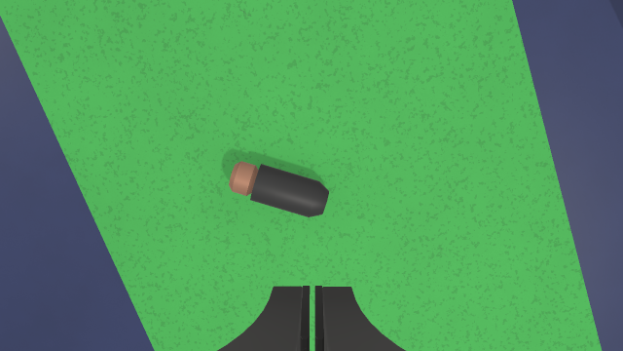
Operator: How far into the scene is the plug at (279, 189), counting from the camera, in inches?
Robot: 11.5 in.
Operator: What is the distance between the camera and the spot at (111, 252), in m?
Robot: 0.327 m.
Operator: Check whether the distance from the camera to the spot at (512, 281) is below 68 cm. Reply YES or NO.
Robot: YES.
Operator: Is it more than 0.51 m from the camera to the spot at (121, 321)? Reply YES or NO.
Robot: NO.
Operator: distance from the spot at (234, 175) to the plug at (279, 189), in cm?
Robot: 2.7 cm.
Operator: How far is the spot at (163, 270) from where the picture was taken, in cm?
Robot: 32.9 cm.
